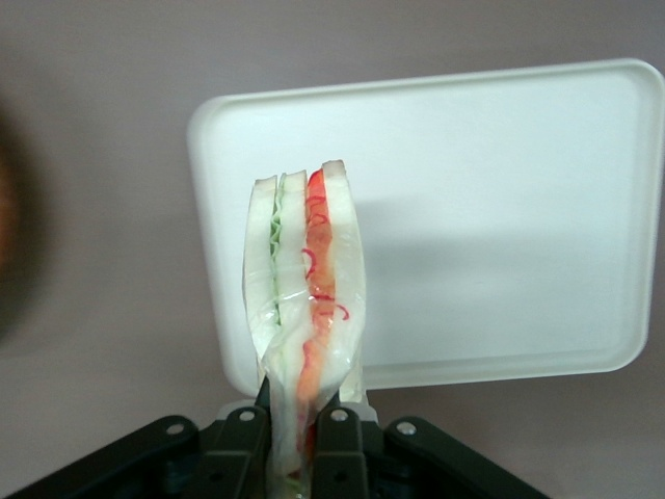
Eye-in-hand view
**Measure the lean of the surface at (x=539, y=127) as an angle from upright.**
90°

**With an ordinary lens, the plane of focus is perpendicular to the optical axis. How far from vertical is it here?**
78°

